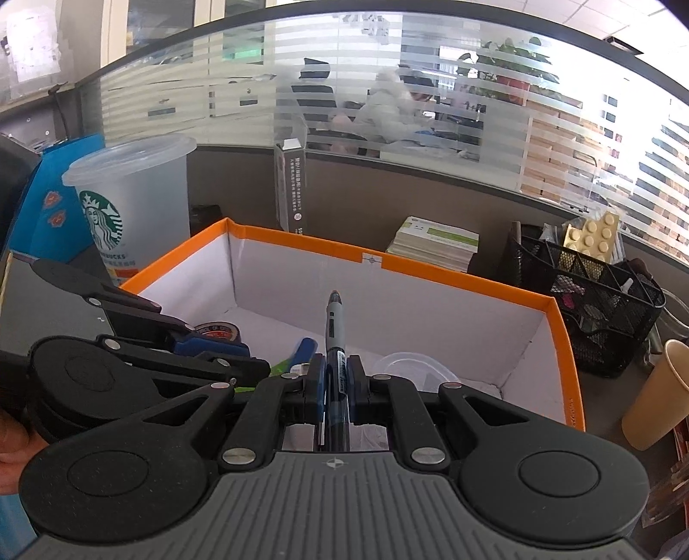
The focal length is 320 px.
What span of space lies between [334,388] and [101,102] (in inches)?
35.44

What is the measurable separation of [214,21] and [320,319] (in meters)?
0.488

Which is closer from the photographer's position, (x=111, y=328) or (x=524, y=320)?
(x=111, y=328)

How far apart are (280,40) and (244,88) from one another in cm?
9.6

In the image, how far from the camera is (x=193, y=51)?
400 mm

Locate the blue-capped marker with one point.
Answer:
[304, 349]

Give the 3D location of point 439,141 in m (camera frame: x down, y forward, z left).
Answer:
(-0.172, 0.339, -0.128)

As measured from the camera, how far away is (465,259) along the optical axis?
0.335 m

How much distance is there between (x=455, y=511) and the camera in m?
0.040

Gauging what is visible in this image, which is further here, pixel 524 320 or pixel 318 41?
pixel 318 41

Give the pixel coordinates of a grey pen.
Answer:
[334, 319]

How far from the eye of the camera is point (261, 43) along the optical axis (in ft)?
1.168

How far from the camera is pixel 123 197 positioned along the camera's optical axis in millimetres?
257

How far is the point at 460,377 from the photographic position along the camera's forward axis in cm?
26.5

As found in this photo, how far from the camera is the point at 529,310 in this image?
20.5cm

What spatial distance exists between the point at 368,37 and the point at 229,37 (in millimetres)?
225

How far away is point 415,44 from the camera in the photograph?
28.5cm

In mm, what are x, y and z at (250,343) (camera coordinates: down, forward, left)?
(54, 297, 77)

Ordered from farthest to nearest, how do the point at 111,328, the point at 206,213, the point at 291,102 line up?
the point at 206,213
the point at 291,102
the point at 111,328
